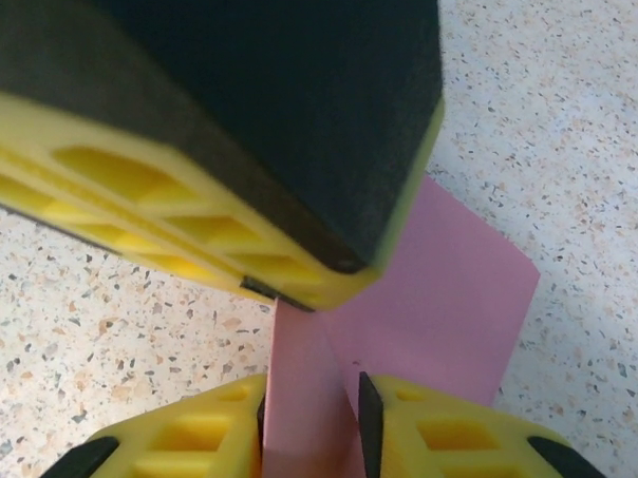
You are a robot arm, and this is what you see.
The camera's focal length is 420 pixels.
depth from camera for the spot at (x=539, y=363)
I need it in millimetres. Format: JSON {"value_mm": 143}
depth from camera for the spot at (x=462, y=464)
I need it in millimetres. Format: JSON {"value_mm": 57}
depth from camera for the spot at (x=462, y=409)
I need it in millimetres. Format: JSON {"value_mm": 71}
depth from camera for the spot at (x=549, y=49)
I need it in millimetres. Format: JSON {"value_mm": 228}
